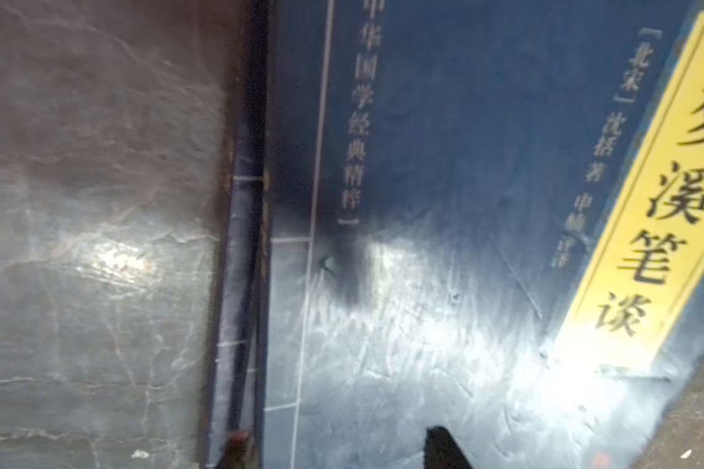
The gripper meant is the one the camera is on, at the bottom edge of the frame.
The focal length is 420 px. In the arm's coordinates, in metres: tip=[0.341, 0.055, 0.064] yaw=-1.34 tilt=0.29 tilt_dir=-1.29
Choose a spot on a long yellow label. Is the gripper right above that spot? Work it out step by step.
Long yellow label: at (690, 187)
Where the gripper would land: (320, 380)
Offset right in the image ≈ 0.093 m
Offset up in the image ≈ 0.047 m
Image right, in the arm's axes = (cos(yaw), sin(yaw)) = (cos(-1.34), sin(-1.34)) = (0.229, -0.973)
Image up, in the arm's axes = (-sin(yaw), cos(yaw)) = (0.973, 0.229)
Move = offset right × image right + offset up × image up = 0.093 × (0.229, -0.973) + 0.047 × (0.973, 0.229) = (0.067, -0.080) m
Goal = tip + move = (0.341, 0.055) + (0.067, -0.080) = (0.408, -0.025) m
Distance to move = √(0.067² + (-0.080)²) = 0.104 m
Lined up (within 0.02 m)? 0.104 ≥ 0.02, so no
